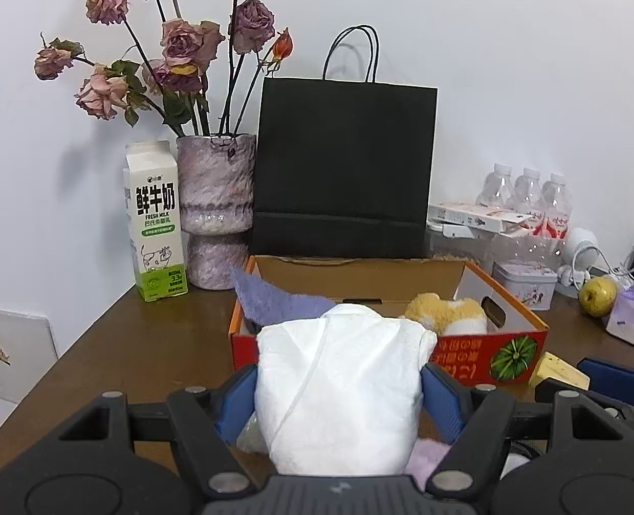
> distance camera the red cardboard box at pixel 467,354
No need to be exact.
Approximately 34 cm.
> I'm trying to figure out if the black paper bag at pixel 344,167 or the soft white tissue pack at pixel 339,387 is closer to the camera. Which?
The soft white tissue pack, by the look of it.
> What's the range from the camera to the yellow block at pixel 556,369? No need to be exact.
Looks like 16 cm.
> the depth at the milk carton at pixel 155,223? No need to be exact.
It's 51 cm away.
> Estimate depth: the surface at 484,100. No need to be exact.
Looks like 59 cm.
